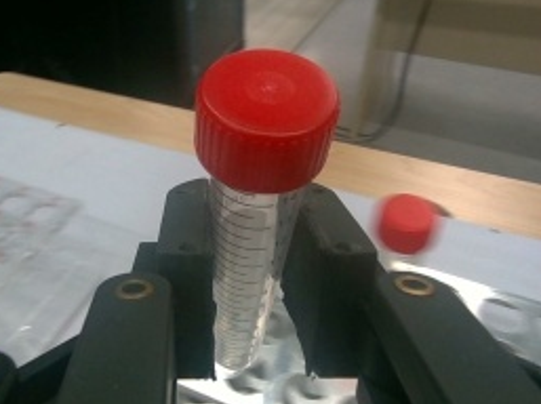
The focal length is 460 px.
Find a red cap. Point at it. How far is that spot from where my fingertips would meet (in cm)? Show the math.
Where the fingertips would meet: at (250, 249), depth: about 11.2 cm
Red cap: at (266, 91), depth: about 6.1 cm
Ahead = object depth - fingertip depth = 6.1 - 11.2 = -5.1 cm
Right of the fingertips: about -0.2 cm
Down from the fingertips: about -2.4 cm
Distance = sqrt(ahead^2 + right^2 + down^2) = sqrt((-5.1)^2 + (-0.2)^2 + (-2.4)^2) = 5.6 cm
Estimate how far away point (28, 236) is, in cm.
25.0
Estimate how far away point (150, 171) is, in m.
0.405
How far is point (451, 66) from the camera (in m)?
2.082
